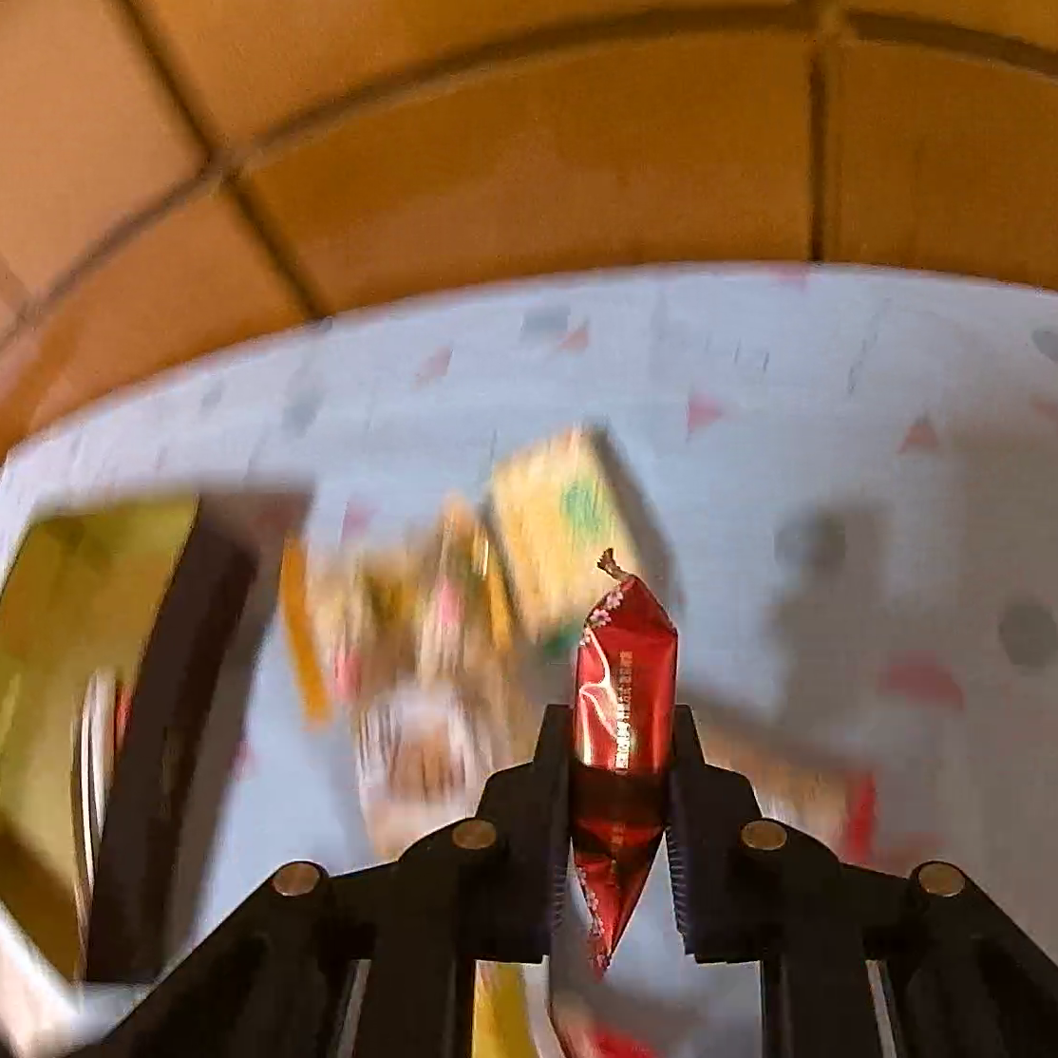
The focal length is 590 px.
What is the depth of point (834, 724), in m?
0.200
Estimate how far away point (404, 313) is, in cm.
37.1
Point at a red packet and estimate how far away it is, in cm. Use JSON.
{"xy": [623, 713], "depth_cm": 9.3}
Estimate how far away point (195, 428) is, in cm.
37.5
